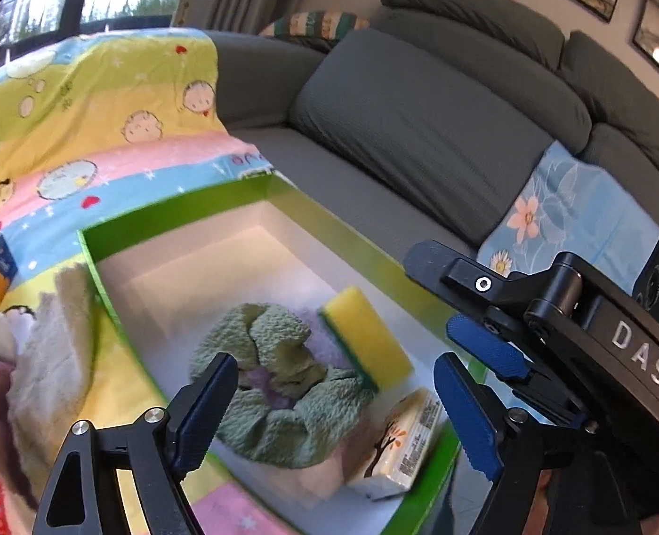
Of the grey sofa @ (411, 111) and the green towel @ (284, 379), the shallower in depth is the green towel.
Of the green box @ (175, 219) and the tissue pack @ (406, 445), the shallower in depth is the tissue pack.
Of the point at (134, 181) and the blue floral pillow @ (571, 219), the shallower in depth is the point at (134, 181).
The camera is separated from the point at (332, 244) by 26.9 cm.
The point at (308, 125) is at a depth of 62.1 cm.
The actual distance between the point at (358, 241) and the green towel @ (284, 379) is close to 14.0 cm.
